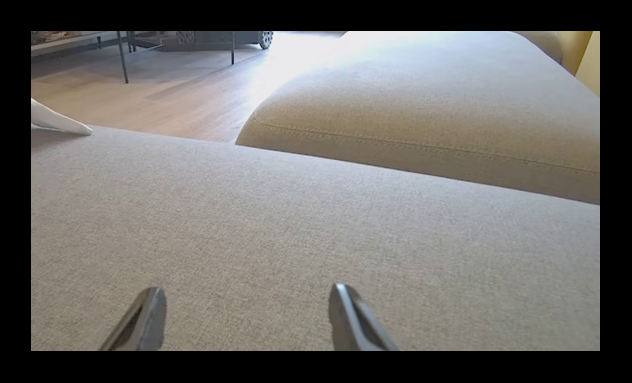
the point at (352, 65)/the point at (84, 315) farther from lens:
the point at (352, 65)
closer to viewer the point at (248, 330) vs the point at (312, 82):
the point at (248, 330)
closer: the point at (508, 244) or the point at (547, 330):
the point at (547, 330)
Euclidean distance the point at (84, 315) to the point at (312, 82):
0.596 meters
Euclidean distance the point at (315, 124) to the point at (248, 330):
0.439 meters
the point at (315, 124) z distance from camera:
0.583 meters
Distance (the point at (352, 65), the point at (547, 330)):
0.694 meters
